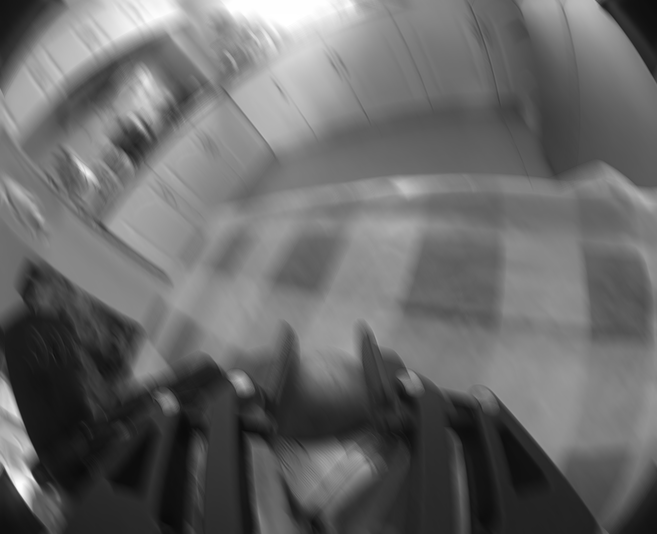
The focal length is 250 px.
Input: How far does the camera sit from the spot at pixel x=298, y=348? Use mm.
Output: 151 mm.
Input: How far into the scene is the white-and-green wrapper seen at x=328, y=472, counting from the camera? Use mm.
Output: Approximately 75 mm.
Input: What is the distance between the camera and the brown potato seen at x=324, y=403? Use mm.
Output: About 92 mm from the camera.
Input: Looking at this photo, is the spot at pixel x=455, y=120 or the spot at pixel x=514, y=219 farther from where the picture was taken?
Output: The spot at pixel x=455, y=120 is the farther one.
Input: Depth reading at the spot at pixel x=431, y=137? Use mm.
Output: 1100 mm, roughly.
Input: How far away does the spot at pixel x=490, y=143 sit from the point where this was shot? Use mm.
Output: Roughly 891 mm from the viewpoint.
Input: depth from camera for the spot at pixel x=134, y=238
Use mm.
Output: 1016 mm from the camera.
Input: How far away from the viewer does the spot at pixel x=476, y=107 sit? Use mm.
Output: About 1004 mm.
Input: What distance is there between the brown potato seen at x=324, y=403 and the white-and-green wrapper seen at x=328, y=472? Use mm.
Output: Roughly 30 mm.
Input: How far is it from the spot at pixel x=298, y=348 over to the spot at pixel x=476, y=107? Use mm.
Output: Around 1531 mm.
